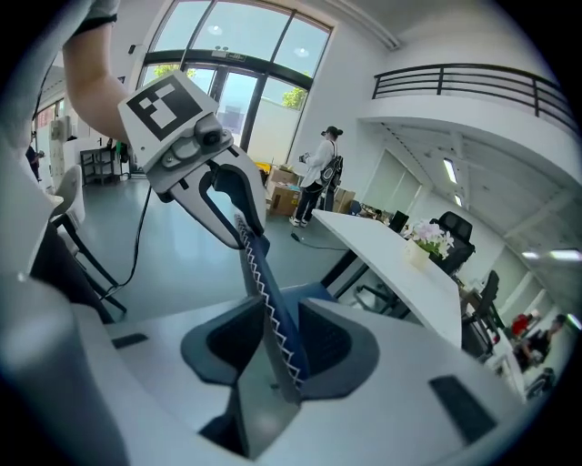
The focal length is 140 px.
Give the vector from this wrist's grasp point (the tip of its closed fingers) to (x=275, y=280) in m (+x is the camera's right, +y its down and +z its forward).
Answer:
(-0.062, 0.383, 1.090)

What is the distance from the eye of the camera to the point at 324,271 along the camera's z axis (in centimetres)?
147.7

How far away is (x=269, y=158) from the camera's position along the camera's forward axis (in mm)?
2702

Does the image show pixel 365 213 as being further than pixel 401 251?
Yes

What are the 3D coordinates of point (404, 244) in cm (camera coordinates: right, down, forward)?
(68.6, 6.9, 63.3)

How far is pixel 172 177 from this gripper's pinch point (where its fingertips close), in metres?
0.150

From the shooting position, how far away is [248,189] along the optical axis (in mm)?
159

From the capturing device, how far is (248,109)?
6.697ft

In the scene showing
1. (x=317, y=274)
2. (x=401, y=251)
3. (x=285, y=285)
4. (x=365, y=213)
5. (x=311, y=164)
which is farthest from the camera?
(x=365, y=213)

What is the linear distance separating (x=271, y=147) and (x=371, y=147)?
2.430 metres

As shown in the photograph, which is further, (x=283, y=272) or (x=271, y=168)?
(x=271, y=168)

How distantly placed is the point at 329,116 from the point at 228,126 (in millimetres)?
1993

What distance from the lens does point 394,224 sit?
4212 millimetres

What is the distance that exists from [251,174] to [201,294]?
3.348 ft

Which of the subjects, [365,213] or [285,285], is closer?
[285,285]

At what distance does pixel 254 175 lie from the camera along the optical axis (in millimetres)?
160

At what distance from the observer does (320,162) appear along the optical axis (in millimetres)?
1741

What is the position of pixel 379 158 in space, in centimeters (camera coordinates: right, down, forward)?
(253.5, -194.2, 294.3)

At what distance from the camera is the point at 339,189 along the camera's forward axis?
2855 mm

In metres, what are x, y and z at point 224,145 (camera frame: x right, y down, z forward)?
(-0.068, -0.100, 0.136)

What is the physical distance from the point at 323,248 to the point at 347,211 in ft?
6.709

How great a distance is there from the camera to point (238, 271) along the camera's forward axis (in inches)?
44.95

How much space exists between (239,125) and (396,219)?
5.508 meters

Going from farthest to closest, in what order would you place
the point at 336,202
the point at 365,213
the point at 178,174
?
the point at 365,213 → the point at 336,202 → the point at 178,174

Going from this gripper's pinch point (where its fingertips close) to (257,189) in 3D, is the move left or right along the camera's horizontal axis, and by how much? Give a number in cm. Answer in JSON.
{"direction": "left", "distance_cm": 2.5}

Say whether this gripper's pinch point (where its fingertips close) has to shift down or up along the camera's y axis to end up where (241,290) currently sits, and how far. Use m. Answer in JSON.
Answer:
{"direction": "down", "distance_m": 0.402}

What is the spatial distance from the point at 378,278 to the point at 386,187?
3398 millimetres
